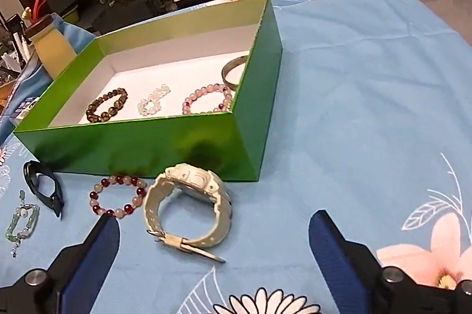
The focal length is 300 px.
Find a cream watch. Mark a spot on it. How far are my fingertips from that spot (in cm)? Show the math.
Where the fingertips would meet: at (218, 219), depth ≈ 12.9 cm
Cream watch: at (203, 184), depth ≈ 20.2 cm
Forward = object depth - fingertip depth = 20.2 - 12.9 = 7.3 cm
Right of the fingertips ≈ -1.0 cm
Down from the fingertips ≈ -0.5 cm
Straight-line distance = √(forward² + right² + down²) = √(7.3² + (-1.0)² + (-0.5)²) = 7.4 cm
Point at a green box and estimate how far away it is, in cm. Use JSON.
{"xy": [184, 47], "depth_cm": 39.3}
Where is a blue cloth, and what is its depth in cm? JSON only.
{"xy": [396, 131], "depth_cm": 21.7}
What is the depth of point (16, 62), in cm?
52.9
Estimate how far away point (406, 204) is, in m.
0.174
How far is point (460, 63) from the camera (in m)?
0.238
